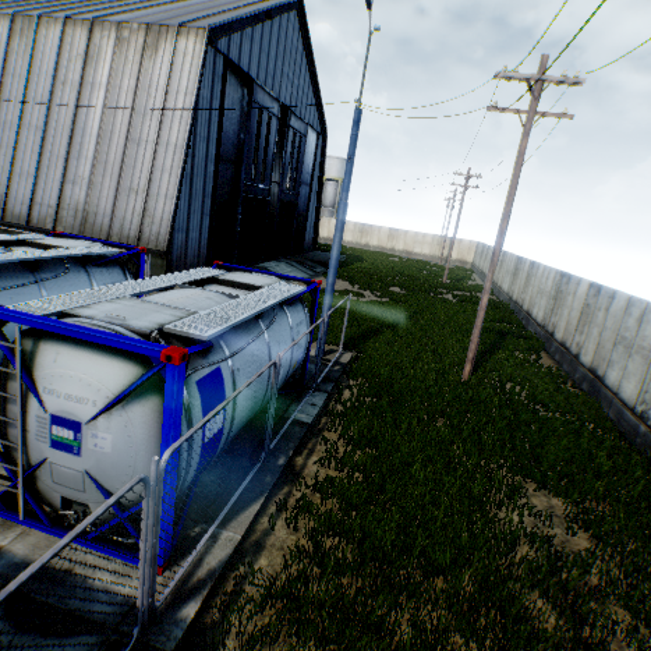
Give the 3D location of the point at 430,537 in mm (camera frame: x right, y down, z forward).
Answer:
(1670, 3393, 7198)

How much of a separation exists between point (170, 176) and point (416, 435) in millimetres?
15481

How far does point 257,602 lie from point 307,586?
0.65 metres

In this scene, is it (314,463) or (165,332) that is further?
(314,463)

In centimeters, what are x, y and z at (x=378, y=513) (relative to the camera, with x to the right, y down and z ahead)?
(87, 311, 741)

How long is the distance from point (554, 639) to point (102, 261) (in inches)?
457

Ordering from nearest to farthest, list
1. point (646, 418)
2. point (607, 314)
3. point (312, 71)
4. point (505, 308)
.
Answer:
point (646, 418) < point (607, 314) < point (505, 308) < point (312, 71)

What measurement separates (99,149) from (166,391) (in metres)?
19.0

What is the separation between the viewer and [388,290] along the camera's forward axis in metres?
30.6

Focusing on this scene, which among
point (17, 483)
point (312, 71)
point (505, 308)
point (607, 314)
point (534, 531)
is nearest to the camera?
point (17, 483)

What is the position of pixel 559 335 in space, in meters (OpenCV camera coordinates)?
(10.26, 0.43, 19.81)

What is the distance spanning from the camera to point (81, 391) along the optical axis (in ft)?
17.9

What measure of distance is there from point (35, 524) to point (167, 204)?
51.1 feet

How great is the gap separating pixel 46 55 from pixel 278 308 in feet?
66.1

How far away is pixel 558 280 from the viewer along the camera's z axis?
851 inches

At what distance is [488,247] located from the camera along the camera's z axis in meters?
48.1

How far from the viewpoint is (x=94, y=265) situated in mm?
11084

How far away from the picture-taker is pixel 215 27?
1924 cm

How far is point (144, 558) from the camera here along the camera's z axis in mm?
4511

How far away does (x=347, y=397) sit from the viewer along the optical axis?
1257 centimetres

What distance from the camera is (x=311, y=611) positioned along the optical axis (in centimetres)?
550

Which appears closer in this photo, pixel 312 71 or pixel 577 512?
pixel 577 512

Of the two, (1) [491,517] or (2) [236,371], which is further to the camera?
(1) [491,517]
